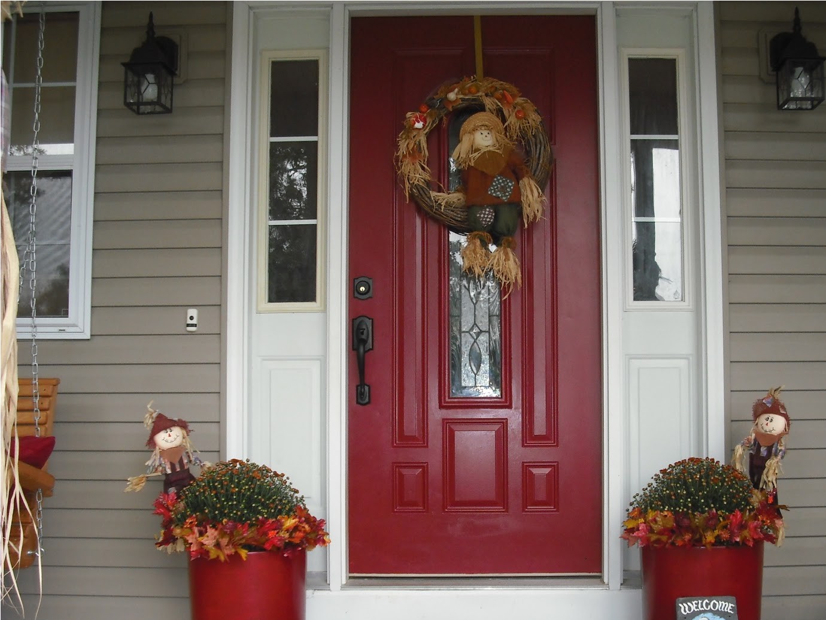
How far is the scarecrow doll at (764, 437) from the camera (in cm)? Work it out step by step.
Edge pixels: (775, 387), (757, 489)
True size ≈ 32.5 cm
Size in the image = sqrt((775 - 757)^2 + (489 - 387)^2) = 104 px
Focal length ≈ 770 px
Distance from the camera = focal length * true size / size in the image = 770 * 32.5 / 104 = 240.6 cm
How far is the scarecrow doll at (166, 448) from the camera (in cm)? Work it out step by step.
Edge pixels: (151, 403), (128, 491)
True size ≈ 28.9 cm
Size in the image = sqrt((151 - 128)^2 + (491 - 403)^2) = 91 px
Distance from the camera = focal length * true size / size in the image = 770 * 28.9 / 91 = 244.5 cm
